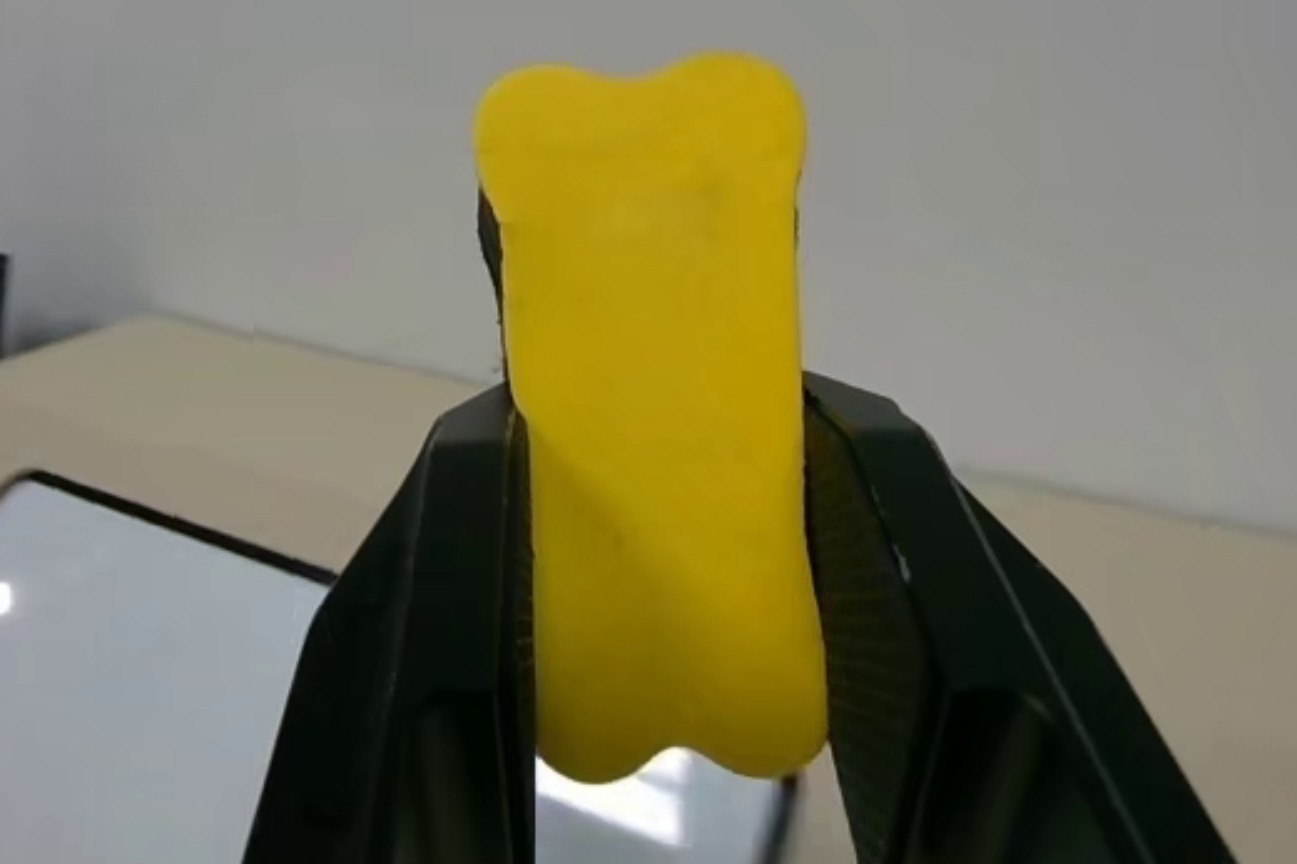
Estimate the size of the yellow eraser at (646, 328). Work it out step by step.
True span ≈ 6.0 cm
Endpoints: (637, 78), (663, 747)
Span in the image = sqrt((663 - 637)^2 + (747 - 78)^2) = 670 px
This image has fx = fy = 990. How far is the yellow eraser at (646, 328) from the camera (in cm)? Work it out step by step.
Depth = focal length * true span / span in the image = 990 * 6.0 / 670 = 8.9 cm
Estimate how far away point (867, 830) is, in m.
0.071
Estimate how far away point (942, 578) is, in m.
0.065
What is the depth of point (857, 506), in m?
0.074
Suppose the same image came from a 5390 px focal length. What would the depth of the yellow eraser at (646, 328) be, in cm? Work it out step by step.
Depth = focal length * true span / span in the image = 5390 * 6.0 / 670 = 48.3 cm
